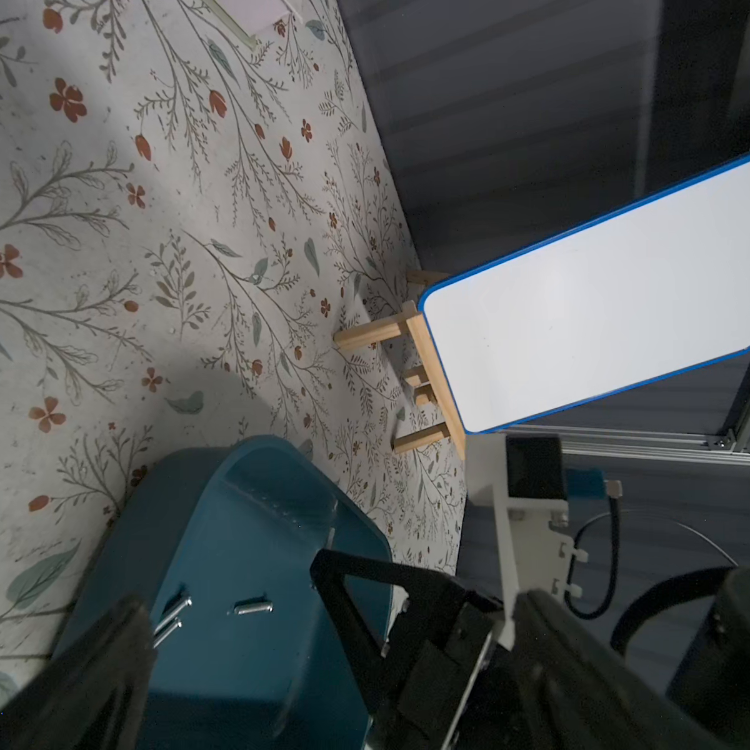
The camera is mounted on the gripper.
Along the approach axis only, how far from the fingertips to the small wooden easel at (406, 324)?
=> 27.7 cm
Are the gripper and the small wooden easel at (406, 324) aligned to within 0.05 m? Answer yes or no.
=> No
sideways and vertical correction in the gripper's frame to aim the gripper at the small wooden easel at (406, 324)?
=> Right: 6.8 cm / down: 3.8 cm
